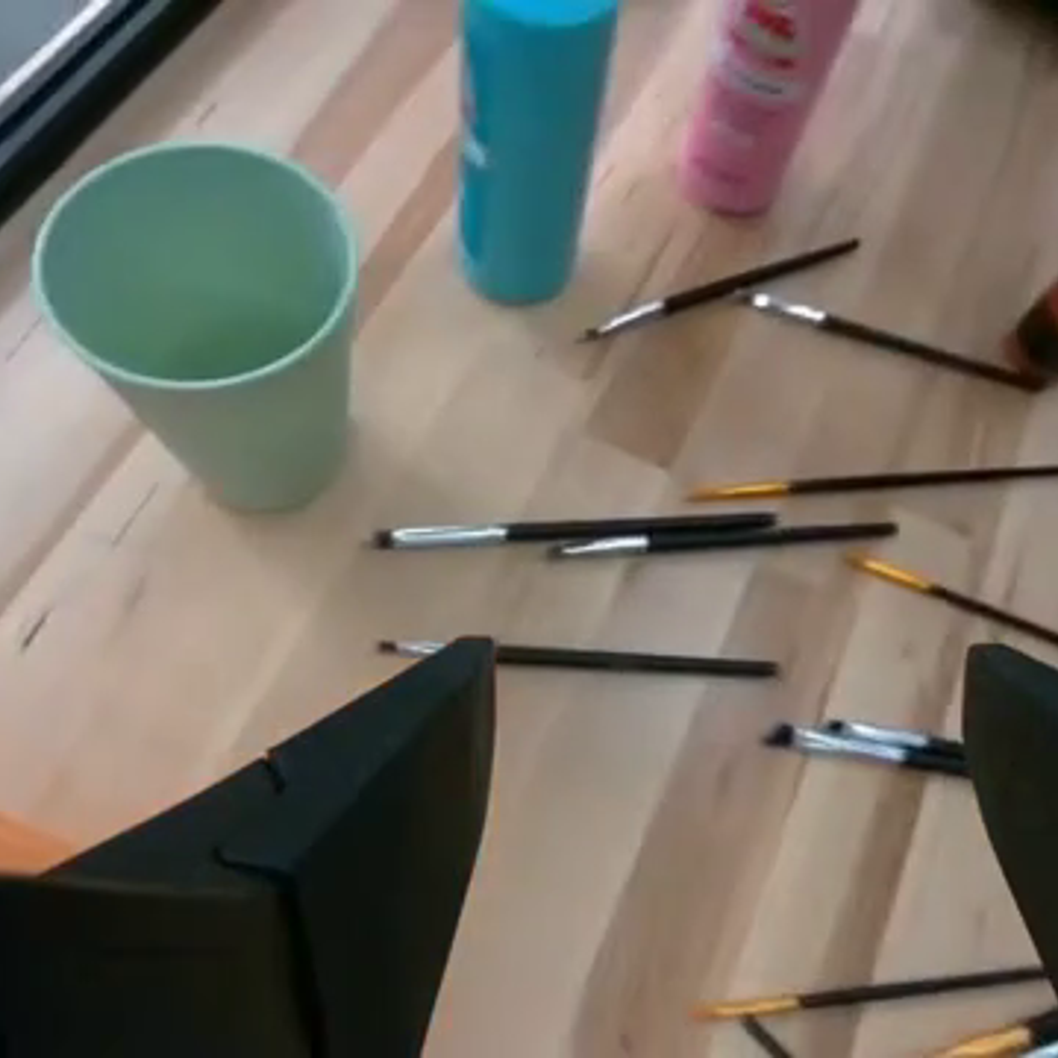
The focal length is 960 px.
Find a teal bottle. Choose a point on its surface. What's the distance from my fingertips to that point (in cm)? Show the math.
Where the fingertips would meet: at (735, 703), depth ≈ 11.0 cm
Teal bottle: at (539, 72), depth ≈ 28.8 cm
Forward = object depth − fingertip depth = 28.8 − 11.0 = 17.8 cm
Right of the fingertips ≈ -4.3 cm
Down from the fingertips ≈ -16.0 cm
Distance = √(forward² + right² + down²) = √(17.8² + (-4.3)² + (-16.0)²) = 24.3 cm
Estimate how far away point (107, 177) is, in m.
0.258
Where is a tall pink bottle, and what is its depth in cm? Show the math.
Location: (753, 119)
Edges: (706, 81), (810, 113)
Apparent size = √((810 − 706)² + (113 − 81)²) = 109 px
Physical size ≈ 4.4 cm
Distance = focal length × physical size ÷ apparent size = 960 × 4.4 ÷ 109 = 38.8 cm
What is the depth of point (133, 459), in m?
0.339
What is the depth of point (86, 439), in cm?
33.9
